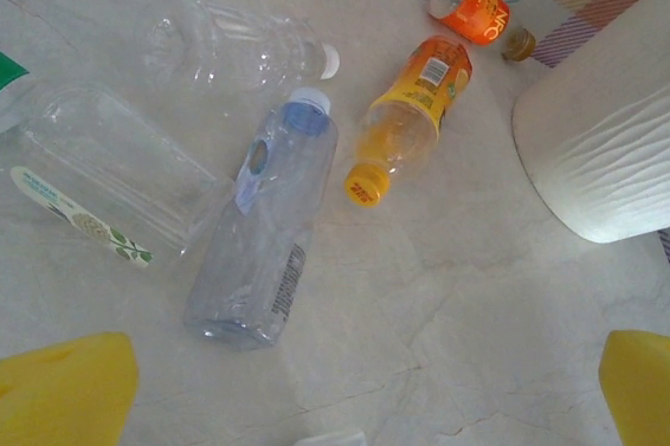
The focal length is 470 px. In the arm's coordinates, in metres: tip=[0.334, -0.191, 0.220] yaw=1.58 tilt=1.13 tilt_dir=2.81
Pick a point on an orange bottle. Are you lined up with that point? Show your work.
Orange bottle: pixel (413, 108)
Spot straight below the gripper: (136, 430)
Error right in the picture ≈ 0.137 m
Error up in the picture ≈ 0.225 m
Picture right, in the arm's axes = (cos(yaw), sin(yaw)) = (cos(1.58), sin(1.58)) = (-0.009, 1.000)
Picture up, in the arm's axes = (-sin(yaw), cos(yaw)) = (-1.000, -0.009)
Move = error right × picture right + error up × picture up = 0.137 × (-0.009, 1.000) + 0.225 × (-1.000, -0.009) = (-0.226, 0.135) m
New position = tip + move = (0.334, -0.191) + (-0.226, 0.135) = (0.108, -0.056) m
Distance to move = √((-0.226)² + 0.135²) = 0.263 m
Lined up (within 0.02 m)? 0.263 ≥ 0.02, so no
